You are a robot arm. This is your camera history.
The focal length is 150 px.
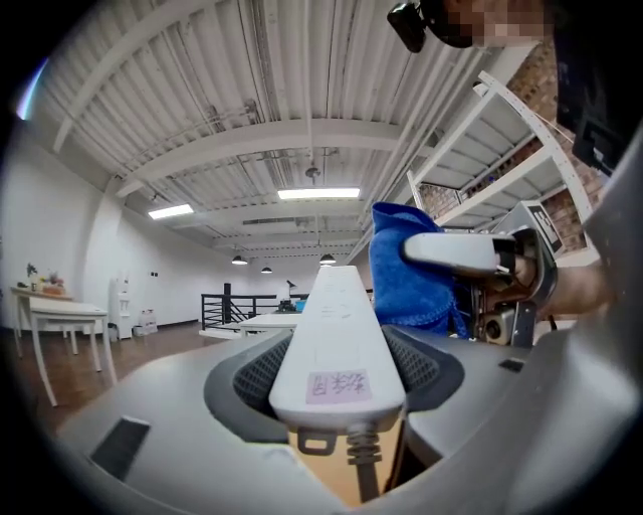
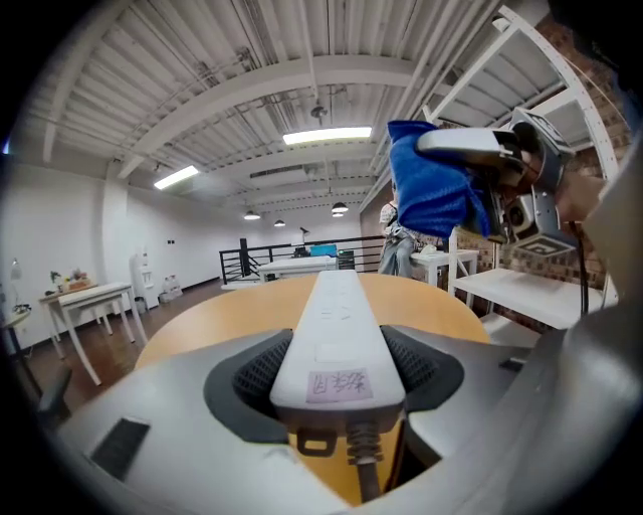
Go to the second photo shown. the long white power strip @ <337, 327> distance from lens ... 9 cm
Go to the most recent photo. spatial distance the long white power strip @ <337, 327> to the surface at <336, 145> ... 326 cm
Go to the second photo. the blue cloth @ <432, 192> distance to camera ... 11 cm
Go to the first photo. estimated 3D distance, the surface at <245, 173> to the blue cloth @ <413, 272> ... 285 cm
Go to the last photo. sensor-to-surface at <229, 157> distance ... 244 cm
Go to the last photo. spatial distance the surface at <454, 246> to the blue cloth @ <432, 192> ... 115 cm
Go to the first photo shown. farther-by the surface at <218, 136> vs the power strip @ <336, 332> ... 123 cm
